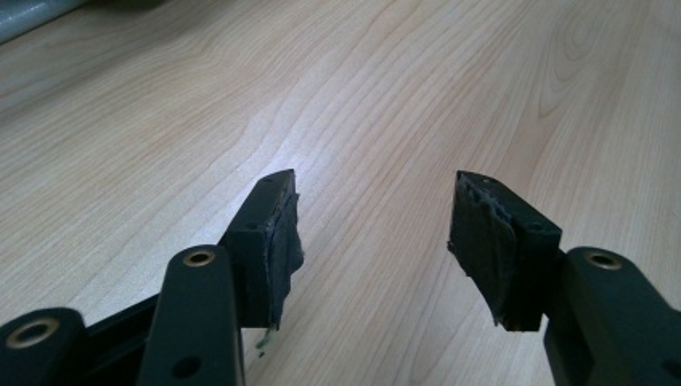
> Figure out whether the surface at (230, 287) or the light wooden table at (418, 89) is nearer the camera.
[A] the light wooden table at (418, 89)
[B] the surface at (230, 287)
B
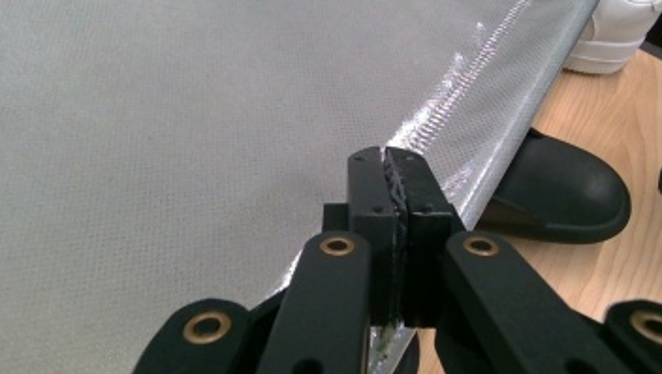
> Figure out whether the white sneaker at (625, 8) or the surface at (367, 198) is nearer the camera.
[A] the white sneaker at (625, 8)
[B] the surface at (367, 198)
B
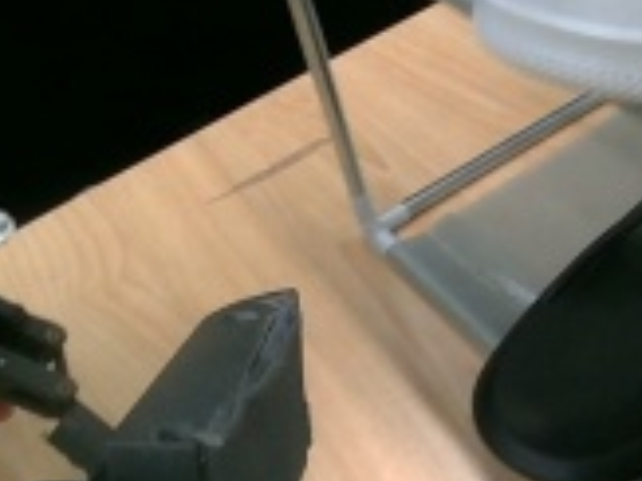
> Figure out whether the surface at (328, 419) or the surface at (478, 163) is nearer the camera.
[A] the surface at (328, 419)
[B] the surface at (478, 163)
A
